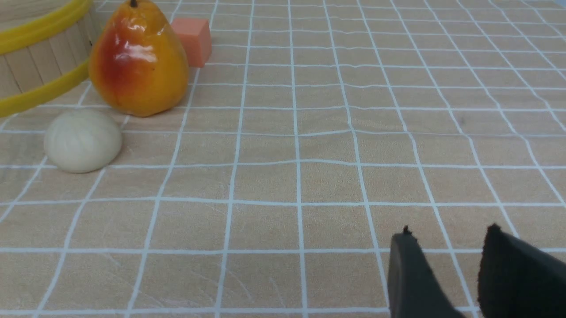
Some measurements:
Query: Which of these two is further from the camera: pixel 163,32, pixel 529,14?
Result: Pixel 529,14
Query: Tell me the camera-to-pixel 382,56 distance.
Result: Roughly 43.5 cm
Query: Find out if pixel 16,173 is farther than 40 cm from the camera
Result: No
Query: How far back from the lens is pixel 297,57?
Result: Roughly 43.1 cm
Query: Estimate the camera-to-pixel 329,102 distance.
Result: Roughly 36.8 cm
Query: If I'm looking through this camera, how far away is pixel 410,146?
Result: Roughly 32.4 cm
